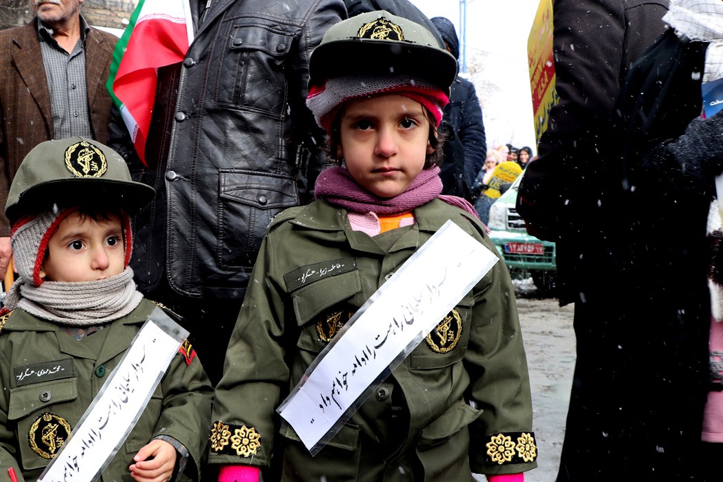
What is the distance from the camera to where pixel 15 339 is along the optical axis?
1937mm

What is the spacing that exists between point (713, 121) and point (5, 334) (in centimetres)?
183

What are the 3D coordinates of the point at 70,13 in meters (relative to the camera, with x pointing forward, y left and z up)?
(3.31, 1.23, 0.96)

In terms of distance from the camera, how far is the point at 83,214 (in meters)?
2.05

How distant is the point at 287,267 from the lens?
6.47ft

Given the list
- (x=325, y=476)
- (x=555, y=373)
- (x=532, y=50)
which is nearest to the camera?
(x=325, y=476)

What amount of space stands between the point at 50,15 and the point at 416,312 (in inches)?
89.1

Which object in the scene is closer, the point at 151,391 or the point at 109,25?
the point at 151,391

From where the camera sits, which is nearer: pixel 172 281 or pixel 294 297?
pixel 294 297

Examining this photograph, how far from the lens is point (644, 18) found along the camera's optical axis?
2587 millimetres

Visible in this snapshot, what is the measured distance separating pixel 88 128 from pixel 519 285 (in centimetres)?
921

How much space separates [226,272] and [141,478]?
2.64 ft

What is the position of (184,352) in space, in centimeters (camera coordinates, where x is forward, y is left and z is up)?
(211, 48, -30)

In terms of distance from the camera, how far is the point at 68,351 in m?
1.95

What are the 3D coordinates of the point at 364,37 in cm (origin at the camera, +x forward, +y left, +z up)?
(193, -1, 49)

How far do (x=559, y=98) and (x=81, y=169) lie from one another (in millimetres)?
1500

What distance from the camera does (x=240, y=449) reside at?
6.06 feet

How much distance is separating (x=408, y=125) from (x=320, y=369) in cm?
65

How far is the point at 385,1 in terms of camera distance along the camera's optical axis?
3721 mm

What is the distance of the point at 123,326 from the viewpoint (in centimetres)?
204

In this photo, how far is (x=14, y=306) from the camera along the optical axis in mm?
2063

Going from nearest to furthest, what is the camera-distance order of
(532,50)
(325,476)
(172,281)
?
(325,476), (172,281), (532,50)

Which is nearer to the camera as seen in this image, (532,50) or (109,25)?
(532,50)
